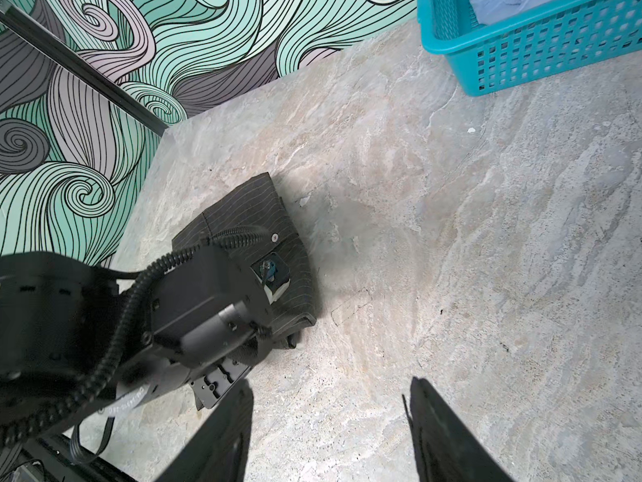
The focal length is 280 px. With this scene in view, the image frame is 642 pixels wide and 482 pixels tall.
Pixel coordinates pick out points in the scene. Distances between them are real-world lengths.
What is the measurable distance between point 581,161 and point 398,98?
9.53 inches

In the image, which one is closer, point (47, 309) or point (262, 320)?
point (47, 309)

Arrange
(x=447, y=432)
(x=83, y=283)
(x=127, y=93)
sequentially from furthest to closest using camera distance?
(x=127, y=93) → (x=83, y=283) → (x=447, y=432)

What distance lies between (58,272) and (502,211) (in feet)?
1.208

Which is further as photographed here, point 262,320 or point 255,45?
point 255,45

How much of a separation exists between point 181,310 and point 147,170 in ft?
2.694

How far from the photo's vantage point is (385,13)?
480 mm

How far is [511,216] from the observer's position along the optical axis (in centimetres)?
28.1

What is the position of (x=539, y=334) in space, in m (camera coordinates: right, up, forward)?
(0.191, -0.077, 0.238)

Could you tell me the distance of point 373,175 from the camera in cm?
39.0

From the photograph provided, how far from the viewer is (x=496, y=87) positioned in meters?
0.330

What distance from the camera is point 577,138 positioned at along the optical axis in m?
0.275

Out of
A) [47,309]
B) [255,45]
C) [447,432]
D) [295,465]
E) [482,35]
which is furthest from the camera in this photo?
[255,45]

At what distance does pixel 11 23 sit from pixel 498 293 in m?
1.004

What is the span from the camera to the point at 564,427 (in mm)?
212

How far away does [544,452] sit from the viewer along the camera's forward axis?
0.213 metres

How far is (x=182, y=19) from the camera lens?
0.564m

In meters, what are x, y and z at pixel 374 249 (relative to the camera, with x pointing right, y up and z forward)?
(0.069, -0.010, 0.348)

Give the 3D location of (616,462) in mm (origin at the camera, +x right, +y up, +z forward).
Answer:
(211, -148, 193)

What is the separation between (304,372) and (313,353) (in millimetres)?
23

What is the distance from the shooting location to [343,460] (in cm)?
28.5

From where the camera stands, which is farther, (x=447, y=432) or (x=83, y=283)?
(x=83, y=283)

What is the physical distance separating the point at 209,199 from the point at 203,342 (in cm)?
44.4
